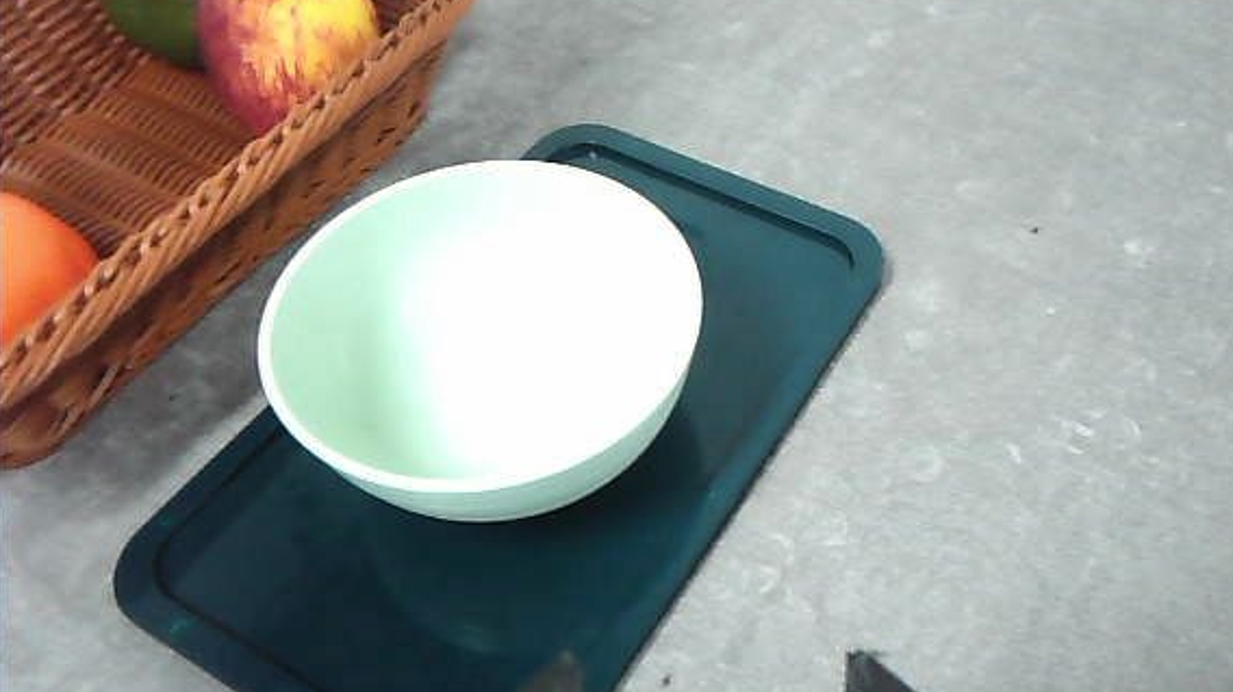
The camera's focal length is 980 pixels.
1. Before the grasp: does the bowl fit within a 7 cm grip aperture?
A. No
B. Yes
A. No
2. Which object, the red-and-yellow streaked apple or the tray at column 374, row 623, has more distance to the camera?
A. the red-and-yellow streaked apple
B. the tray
A. the red-and-yellow streaked apple
